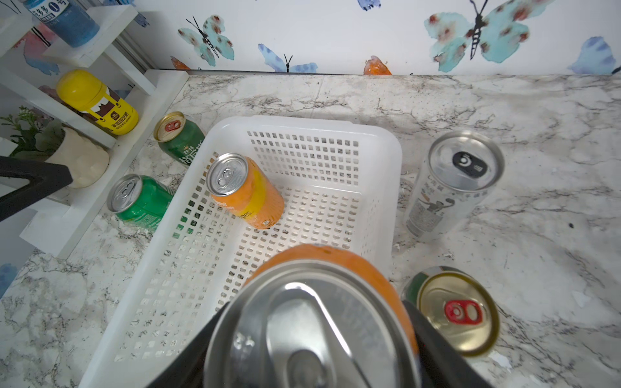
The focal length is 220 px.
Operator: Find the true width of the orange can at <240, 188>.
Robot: about 6 centimetres
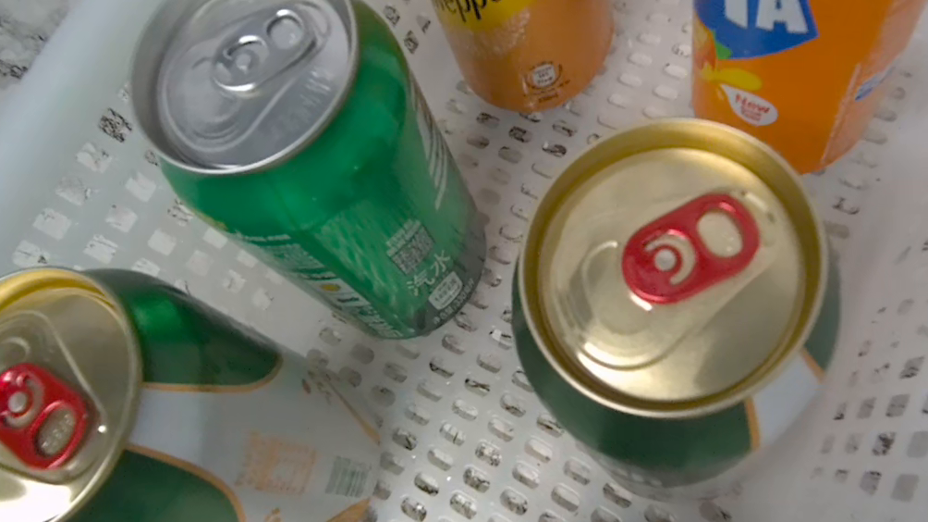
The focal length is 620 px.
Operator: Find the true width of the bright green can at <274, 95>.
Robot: about 6 centimetres
